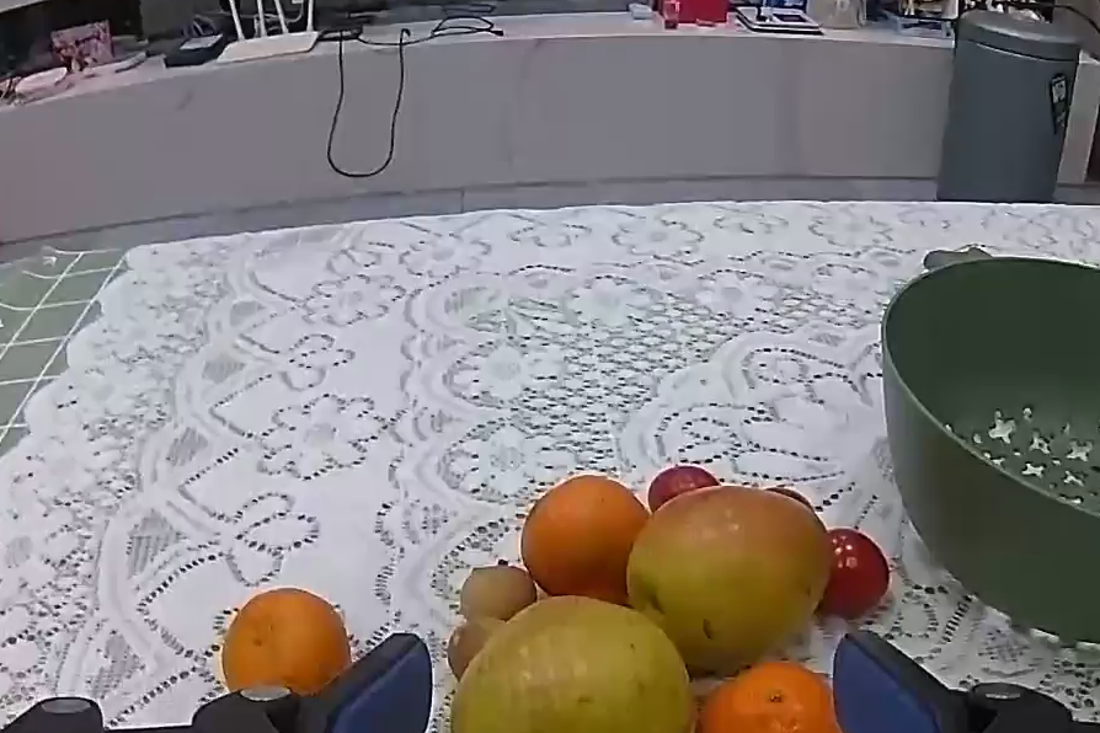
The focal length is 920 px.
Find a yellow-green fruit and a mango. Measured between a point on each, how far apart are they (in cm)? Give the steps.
Yellow-green fruit: at (572, 709), depth ≈ 23.7 cm
Mango: at (726, 577), depth ≈ 28.2 cm
Gap across the image ≈ 5.3 cm
Depth gap = 28.2 - 23.7 = 4.5 cm
Distance = sqrt(gap across the image^2 + depth gap^2) = sqrt(5.3^2 + 4.5^2) = 7.0 cm
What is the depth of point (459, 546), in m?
0.365
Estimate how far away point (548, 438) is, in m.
0.426
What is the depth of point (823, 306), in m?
0.534
